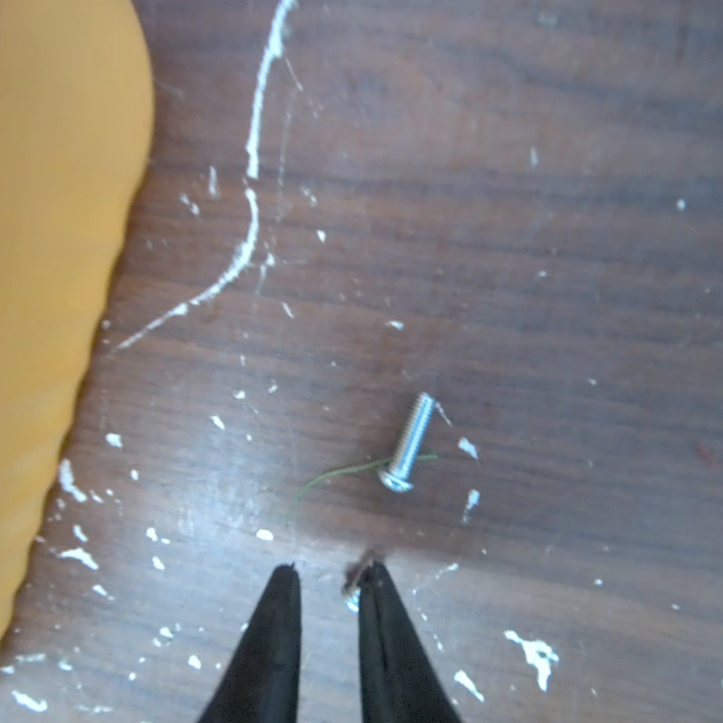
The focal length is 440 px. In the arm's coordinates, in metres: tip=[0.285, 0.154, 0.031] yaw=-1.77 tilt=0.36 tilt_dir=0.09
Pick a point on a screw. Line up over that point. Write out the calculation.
Screw: at (393, 476)
Spot straight below the gripper: (333, 535)
Error right in the picture ≈ 0.016 m
Error up in the picture ≈ 0.017 m
Picture right, in the arm's axes = (cos(yaw), sin(yaw)) = (cos(-1.77), sin(-1.77)) = (-0.198, -0.980)
Picture up, in the arm's axes = (-sin(yaw), cos(yaw)) = (0.980, -0.198)
Move = error right × picture right + error up × picture up = 0.016 × (-0.198, -0.980) + 0.017 × (0.980, -0.198) = (0.013, -0.019) m
Goal = tip + move = (0.285, 0.154) + (0.013, -0.019) = (0.298, 0.135) m
Distance to move = √(0.013² + (-0.019)²) = 0.023 m
Lined up before moving (within 0.02 m)? 0.023 ≥ 0.02, so no
